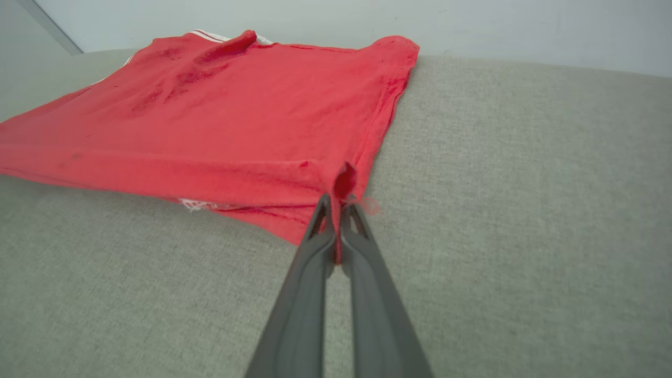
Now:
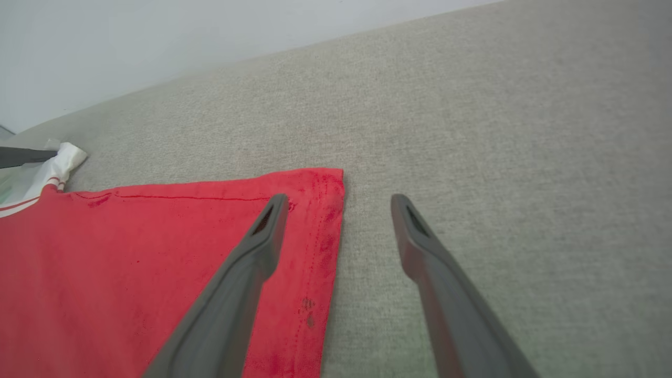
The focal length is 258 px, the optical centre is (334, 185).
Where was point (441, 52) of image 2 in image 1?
[548, 119]
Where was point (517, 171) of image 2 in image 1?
[603, 290]
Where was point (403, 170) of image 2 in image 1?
[486, 249]
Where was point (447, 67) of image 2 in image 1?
[551, 140]
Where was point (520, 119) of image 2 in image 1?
[617, 231]
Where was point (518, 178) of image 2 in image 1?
[602, 299]
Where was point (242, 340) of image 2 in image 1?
on the gripper
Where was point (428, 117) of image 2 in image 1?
[522, 194]
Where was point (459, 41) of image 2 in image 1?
[568, 111]
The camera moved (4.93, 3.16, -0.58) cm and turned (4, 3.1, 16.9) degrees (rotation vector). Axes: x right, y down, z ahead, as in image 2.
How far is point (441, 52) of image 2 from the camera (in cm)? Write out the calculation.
In image 1: (548, 119)
Lens distortion: small
Corrected for the turn = (548, 119) rotated by (-4, -3.1, -16.9) degrees = (498, 86)
Disparity in x = 498 − 441 = 57 px
Pixels from centre = 498 − 334 = 164 px
Depth = (focal length × move right − pixels from centre × move ahead) ÷ disparity = (258 × 4.93 − 164 × (-0.58)) ÷ 57 = (1271.94 − (-95.12)) ÷ 57 = 1367.06 ÷ 57 = 24.0 cm
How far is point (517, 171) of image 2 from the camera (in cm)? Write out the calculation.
In image 1: (603, 290)
Lens distortion: too large to triangulate
Depth by eye ≈ 14.7 cm
